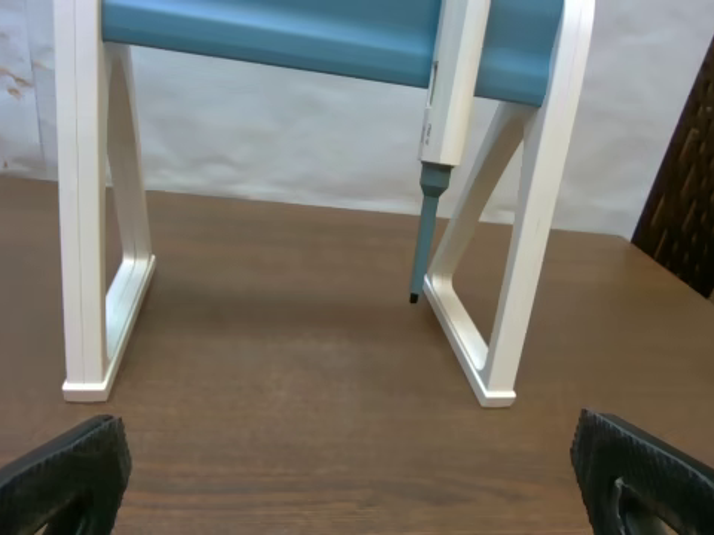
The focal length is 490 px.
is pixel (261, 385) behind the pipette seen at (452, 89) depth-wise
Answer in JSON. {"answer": true}
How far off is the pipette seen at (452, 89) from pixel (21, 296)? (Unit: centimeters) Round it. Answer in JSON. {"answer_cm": 36}
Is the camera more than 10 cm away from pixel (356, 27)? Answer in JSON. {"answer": true}
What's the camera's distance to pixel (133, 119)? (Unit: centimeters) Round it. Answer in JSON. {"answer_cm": 34}
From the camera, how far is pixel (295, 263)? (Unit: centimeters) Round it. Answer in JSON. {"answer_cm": 50}
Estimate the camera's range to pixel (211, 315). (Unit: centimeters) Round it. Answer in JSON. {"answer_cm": 41}
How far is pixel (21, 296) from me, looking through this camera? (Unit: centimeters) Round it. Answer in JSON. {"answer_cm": 39}
